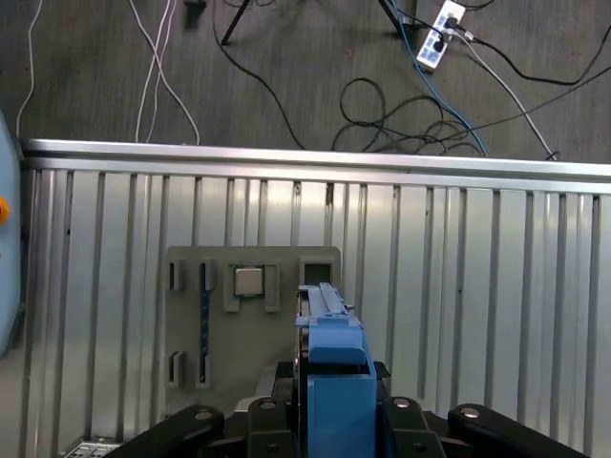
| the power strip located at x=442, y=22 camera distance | 50.1 inches |
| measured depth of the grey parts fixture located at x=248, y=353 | 17.5 inches |
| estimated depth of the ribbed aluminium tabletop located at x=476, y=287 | 17.7 inches |
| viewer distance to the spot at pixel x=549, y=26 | 51.5 inches |
